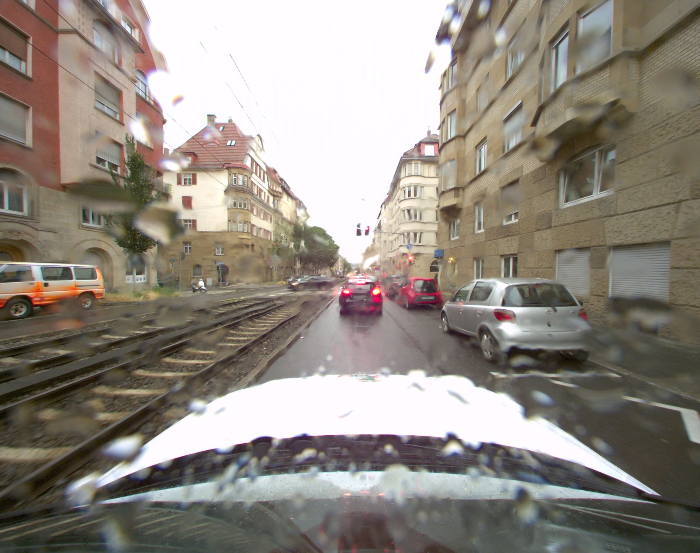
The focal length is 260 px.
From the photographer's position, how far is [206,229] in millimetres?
37254

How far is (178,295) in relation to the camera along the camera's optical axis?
16915 millimetres

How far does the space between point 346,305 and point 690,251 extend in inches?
352

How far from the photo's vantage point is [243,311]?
10925 mm

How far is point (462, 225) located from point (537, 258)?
24.8 ft

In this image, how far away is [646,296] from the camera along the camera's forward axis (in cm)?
626

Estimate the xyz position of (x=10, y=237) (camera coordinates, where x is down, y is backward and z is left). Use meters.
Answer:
(-1.74, -12.22, 16.07)

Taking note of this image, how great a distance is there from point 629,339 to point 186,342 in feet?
32.1

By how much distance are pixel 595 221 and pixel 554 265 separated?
1.98m

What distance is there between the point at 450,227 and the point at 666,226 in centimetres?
1385

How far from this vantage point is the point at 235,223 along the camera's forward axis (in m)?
42.6

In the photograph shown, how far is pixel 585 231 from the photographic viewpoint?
780 cm

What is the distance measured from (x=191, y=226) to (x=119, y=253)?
21410mm

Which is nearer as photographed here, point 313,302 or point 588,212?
point 588,212

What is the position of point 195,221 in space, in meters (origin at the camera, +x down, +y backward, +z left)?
(-7.48, -37.28, 22.76)

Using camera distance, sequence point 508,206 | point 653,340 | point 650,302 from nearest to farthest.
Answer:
point 653,340
point 650,302
point 508,206

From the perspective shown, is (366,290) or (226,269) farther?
(226,269)

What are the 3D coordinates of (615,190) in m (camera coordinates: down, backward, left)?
(-2.20, -6.89, -6.86)

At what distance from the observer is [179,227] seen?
3719cm

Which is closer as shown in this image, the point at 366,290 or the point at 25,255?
the point at 366,290

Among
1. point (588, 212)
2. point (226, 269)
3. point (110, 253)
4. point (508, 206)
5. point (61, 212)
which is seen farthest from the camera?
point (226, 269)

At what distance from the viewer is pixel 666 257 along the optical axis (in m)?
5.83

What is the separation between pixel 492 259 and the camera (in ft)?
42.9
